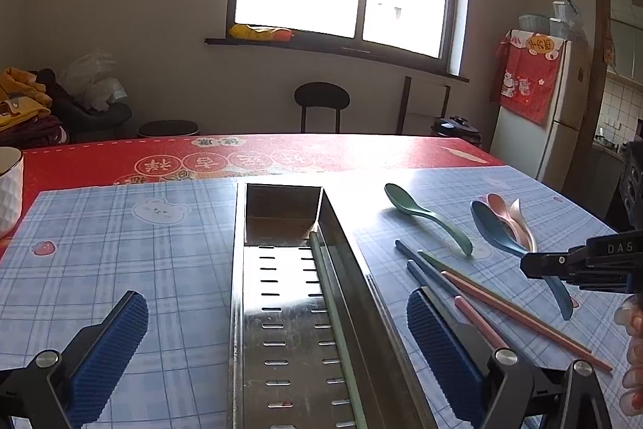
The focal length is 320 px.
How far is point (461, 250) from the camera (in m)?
0.318
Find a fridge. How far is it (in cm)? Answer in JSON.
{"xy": [527, 144], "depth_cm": 147.3}
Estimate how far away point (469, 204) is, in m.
0.433
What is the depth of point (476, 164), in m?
0.634
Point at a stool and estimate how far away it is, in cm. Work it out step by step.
Location: (323, 103)
Edges: (299, 107), (346, 108)
Size in the image = √((346 − 299)² + (108 − 107)²) = 47 px
True size ≈ 20.8 cm
Depth = focal length × true size / size in the image = 320 × 20.8 / 47 = 141.6 cm
